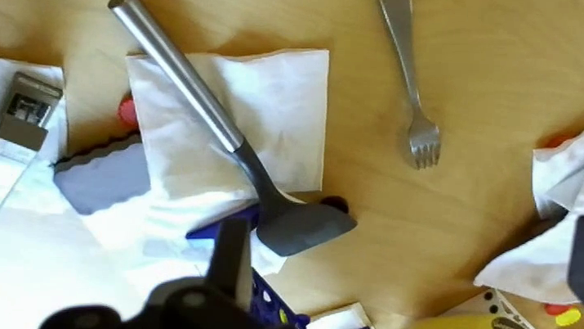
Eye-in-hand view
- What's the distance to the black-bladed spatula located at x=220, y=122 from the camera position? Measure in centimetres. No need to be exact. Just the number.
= 51
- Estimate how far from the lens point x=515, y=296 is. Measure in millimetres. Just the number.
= 753
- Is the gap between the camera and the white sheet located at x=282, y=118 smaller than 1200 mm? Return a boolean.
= true
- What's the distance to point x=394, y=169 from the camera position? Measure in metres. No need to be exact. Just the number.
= 0.59
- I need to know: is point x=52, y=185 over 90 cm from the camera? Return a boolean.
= false
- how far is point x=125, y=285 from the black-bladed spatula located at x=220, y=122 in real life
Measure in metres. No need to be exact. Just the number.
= 0.26
